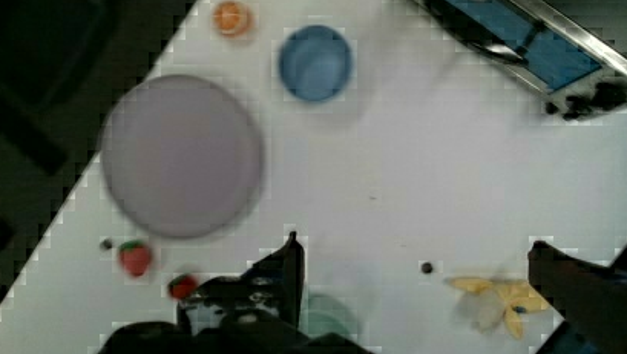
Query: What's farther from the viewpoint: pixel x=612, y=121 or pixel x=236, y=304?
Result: pixel x=612, y=121
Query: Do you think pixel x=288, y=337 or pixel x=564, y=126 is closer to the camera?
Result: pixel x=288, y=337
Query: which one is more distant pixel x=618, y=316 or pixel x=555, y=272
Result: pixel x=555, y=272
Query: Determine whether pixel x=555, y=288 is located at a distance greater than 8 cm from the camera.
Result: yep
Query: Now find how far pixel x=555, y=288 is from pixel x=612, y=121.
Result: 44.7 cm
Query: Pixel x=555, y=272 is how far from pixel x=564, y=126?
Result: 42.2 cm
